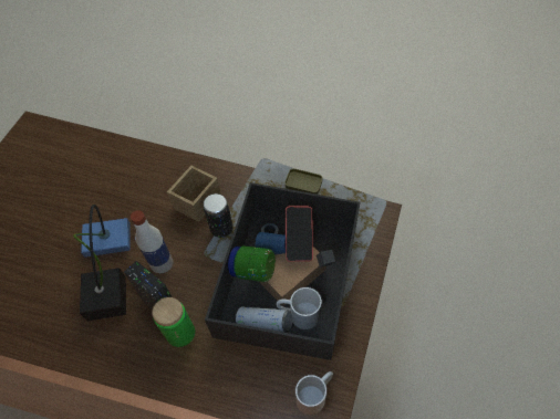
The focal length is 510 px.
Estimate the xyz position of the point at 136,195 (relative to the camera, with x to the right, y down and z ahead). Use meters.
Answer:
(-0.408, -0.039, 1.521)

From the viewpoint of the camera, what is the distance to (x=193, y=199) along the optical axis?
1.50 meters

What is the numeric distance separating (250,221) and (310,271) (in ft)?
0.83

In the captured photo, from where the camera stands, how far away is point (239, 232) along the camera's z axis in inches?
52.54

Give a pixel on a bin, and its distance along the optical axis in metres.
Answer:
(192,190), 1.518 metres

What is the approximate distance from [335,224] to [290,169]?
0.23m

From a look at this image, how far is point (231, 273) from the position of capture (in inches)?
49.26

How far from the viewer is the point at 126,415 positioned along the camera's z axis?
3.506 feet

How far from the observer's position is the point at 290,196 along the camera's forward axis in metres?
1.38

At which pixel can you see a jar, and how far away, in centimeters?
(251, 263), 121.9 centimeters

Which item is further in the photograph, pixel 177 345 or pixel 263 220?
pixel 263 220

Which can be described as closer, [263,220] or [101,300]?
[101,300]

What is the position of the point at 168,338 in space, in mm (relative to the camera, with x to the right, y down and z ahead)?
(-260, 305, 1212)

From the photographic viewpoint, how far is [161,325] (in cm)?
115.0

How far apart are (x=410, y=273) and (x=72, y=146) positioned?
1295 millimetres

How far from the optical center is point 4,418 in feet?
5.85

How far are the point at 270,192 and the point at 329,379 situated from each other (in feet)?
1.70

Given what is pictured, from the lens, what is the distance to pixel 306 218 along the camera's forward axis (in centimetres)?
130.4

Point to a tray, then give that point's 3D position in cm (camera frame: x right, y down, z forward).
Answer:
(303, 181), at (7.2, -8.2, 152.4)
